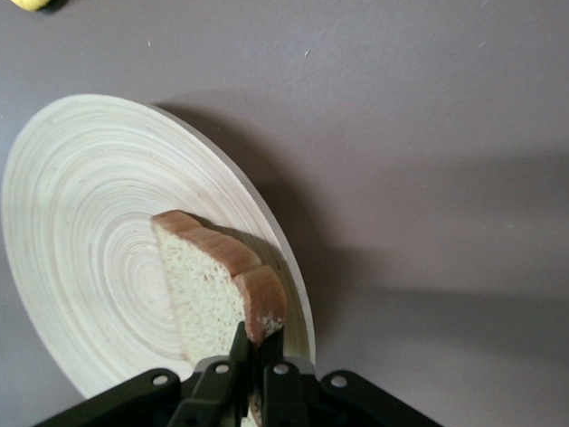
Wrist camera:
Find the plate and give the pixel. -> column 76, row 224
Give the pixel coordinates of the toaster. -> not visible
